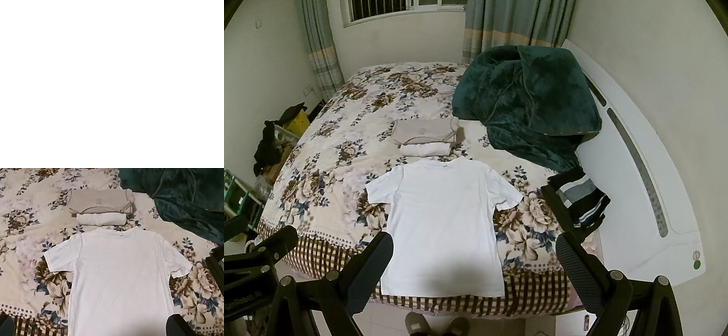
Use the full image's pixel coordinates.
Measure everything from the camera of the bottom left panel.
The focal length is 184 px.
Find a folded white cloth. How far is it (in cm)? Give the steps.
Location: (102, 219)
Edge pixels: (76, 220), (126, 218)
Span in the image = sqrt((126 - 76)^2 + (220 - 218)^2) = 50 px
True span: about 22.9 cm
Depth = focal length * true span / span in the image = 184 * 22.9 / 50 = 84.3 cm
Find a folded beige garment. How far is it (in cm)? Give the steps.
Location: (100, 201)
Edge pixels: (67, 201), (133, 201)
Span in the image = 133 - 67 = 66 px
True span: about 30.7 cm
Depth = focal length * true span / span in the image = 184 * 30.7 / 66 = 85.6 cm
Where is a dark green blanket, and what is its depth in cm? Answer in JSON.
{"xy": [184, 174], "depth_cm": 86.5}
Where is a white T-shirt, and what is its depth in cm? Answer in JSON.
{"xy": [118, 288], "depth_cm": 67.4}
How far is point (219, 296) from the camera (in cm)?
64.2
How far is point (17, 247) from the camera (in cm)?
78.1
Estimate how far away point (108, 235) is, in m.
0.81
